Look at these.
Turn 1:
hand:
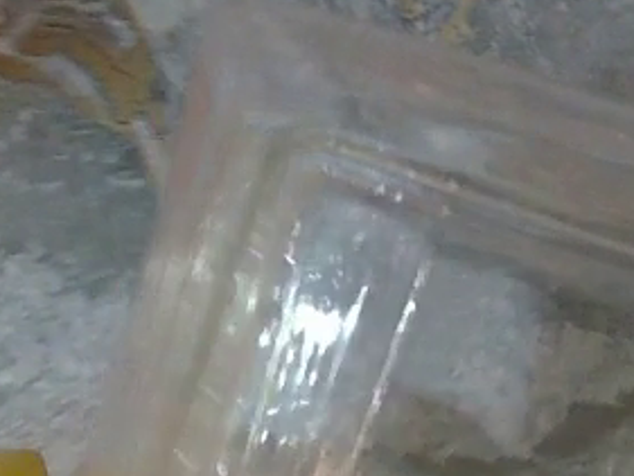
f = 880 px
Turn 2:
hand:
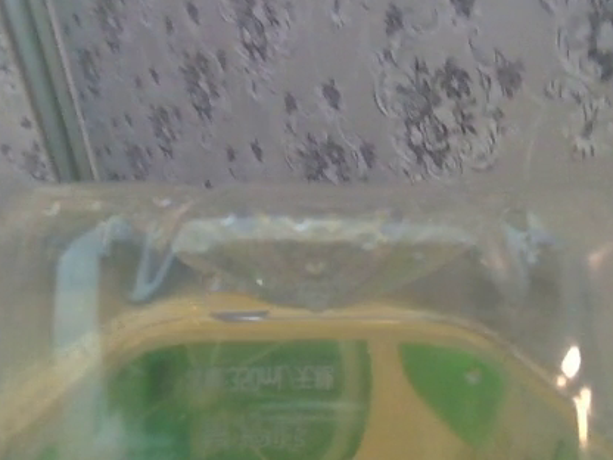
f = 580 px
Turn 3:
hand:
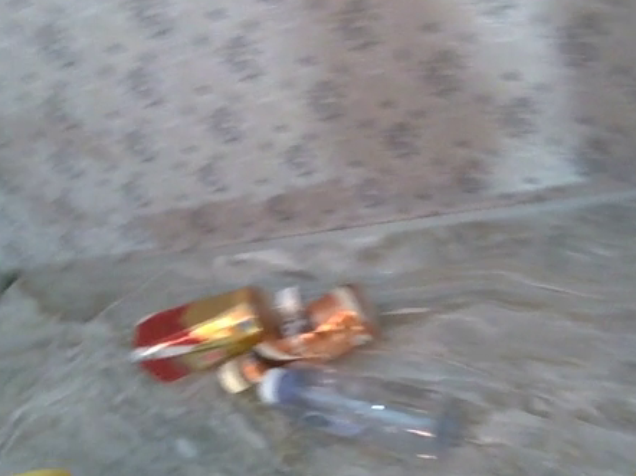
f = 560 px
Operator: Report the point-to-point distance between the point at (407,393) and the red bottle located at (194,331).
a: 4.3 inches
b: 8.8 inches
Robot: b
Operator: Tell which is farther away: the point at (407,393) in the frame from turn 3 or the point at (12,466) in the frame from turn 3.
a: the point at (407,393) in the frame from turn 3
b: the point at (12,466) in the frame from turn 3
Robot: b
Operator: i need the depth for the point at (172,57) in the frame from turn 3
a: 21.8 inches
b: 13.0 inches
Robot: a
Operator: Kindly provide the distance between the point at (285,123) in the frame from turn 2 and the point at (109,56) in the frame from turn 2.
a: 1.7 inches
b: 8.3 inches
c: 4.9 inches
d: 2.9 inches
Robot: b
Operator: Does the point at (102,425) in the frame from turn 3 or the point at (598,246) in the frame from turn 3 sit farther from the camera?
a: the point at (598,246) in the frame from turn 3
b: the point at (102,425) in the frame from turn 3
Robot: b
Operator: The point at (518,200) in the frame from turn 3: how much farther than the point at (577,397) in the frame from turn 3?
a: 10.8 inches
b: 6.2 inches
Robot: b
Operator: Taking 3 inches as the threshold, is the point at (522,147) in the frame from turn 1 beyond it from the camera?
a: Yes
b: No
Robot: a
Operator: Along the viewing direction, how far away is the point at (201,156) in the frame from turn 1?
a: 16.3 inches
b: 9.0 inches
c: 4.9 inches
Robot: c
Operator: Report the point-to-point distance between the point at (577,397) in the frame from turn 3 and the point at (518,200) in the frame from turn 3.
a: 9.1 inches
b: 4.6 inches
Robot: a
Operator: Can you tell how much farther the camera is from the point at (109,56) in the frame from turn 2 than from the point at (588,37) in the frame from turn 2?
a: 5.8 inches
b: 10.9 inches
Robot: b
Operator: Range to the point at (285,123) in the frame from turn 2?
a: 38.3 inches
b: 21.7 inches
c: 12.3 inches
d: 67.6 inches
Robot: c
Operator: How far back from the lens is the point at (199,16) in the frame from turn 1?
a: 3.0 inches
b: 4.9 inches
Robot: b
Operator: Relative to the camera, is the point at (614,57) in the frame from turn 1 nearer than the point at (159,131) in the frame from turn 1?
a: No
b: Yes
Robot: b
